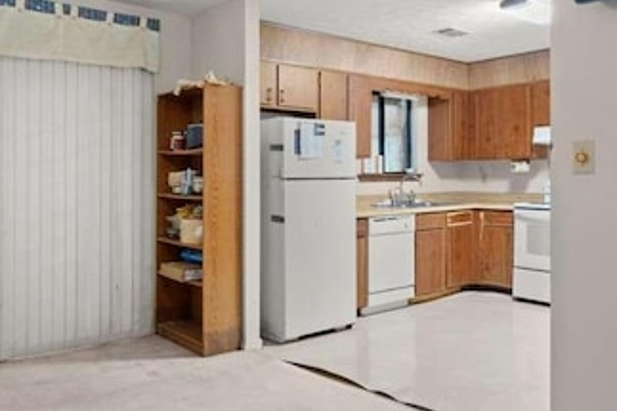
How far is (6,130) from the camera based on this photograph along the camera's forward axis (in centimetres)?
381

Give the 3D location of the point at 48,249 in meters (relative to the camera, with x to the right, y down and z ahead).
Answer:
(-1.77, 0.30, 4.01)

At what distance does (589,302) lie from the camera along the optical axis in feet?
7.71

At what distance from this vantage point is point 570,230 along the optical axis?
2.39 metres

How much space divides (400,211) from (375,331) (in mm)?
1301

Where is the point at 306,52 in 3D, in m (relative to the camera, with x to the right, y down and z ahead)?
(-0.02, -1.30, 5.08)

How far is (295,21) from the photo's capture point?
190 inches

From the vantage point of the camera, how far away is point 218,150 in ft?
13.2

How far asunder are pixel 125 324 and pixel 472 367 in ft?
8.02

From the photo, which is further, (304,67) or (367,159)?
(367,159)

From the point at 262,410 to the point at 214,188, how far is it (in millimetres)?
1542

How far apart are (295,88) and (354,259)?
146 cm

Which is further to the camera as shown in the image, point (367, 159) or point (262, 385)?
point (367, 159)

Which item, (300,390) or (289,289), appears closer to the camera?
(300,390)

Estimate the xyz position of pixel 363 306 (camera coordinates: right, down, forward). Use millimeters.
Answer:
(465, 864, 5203)

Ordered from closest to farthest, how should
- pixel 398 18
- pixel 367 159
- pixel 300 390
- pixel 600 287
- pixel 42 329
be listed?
pixel 600 287 → pixel 300 390 → pixel 42 329 → pixel 398 18 → pixel 367 159

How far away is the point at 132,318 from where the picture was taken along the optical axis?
175 inches

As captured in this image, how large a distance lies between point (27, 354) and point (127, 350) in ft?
2.10

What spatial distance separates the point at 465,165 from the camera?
710cm

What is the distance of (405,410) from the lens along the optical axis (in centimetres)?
311

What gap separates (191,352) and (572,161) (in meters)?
2.73

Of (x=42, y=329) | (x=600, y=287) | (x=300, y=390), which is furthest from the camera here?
(x=42, y=329)

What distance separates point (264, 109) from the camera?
482 cm
